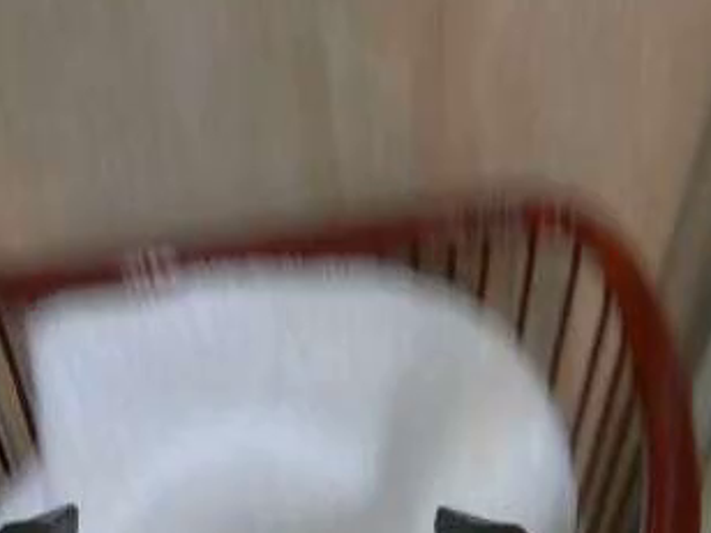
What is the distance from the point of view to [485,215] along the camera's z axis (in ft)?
1.160

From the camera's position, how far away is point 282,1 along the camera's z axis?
300 mm

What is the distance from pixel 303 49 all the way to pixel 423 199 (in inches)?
3.31

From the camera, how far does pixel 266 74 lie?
1.031 ft

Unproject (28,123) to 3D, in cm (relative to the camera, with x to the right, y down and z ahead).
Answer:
(-13.8, -4.6, 30.1)

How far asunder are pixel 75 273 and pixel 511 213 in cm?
19.9

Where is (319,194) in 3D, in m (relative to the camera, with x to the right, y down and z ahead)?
(-0.017, -0.025, 0.348)

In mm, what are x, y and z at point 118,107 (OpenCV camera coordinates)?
(-100, -51, 306)

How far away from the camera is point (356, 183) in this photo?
1.147 feet

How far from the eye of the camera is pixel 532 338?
379 millimetres

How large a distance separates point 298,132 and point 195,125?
0.046m

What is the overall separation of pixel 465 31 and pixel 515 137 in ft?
0.167

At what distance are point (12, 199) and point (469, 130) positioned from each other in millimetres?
207

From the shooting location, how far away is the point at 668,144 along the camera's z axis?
0.375 meters

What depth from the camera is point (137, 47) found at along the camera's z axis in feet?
0.968

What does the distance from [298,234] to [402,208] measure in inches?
1.96

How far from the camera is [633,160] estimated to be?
1.232 ft

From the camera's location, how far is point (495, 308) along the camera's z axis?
0.373m
